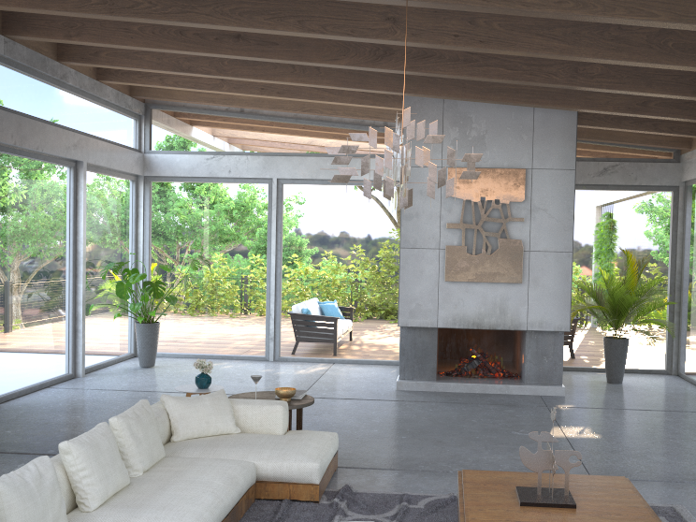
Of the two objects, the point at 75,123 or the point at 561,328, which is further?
the point at 75,123

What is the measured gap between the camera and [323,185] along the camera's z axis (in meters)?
12.2

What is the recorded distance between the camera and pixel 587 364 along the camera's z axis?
1175 centimetres

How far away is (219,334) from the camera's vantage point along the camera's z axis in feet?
40.7

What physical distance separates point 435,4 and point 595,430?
438 centimetres

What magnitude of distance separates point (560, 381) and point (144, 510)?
6.56m

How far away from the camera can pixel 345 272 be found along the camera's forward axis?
12155mm

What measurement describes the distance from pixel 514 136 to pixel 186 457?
5923mm

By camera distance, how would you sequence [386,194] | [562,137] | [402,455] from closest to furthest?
[386,194]
[402,455]
[562,137]

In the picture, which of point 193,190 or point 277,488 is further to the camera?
point 193,190

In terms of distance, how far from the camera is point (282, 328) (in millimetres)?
12281

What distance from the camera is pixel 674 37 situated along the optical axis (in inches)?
262

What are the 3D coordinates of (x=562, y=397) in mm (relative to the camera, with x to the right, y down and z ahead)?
(2532, 1606, 9638)

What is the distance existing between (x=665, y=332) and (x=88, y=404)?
7.79 m

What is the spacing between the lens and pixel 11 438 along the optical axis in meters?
7.24

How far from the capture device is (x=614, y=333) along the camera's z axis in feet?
38.4

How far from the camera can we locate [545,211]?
31.8 feet

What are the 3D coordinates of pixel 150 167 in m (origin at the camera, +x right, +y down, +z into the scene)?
(-2.91, -1.37, 12.42)

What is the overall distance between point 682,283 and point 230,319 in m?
6.53

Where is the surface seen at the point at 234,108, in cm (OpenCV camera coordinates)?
(-166, -223, 1233)

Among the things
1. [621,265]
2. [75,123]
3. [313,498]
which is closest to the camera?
[313,498]

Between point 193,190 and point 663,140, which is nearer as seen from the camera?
point 663,140

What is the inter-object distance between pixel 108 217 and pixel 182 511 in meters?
7.76
